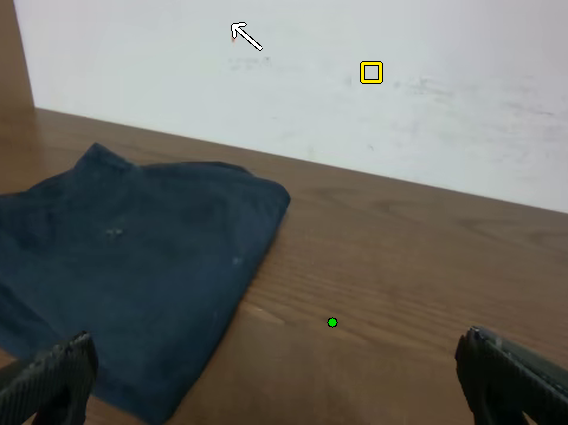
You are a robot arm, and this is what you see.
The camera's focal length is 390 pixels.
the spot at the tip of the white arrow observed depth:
0.555 m
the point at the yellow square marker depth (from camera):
0.546 m
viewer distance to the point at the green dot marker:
0.331 m
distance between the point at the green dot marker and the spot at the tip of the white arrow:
0.445 m
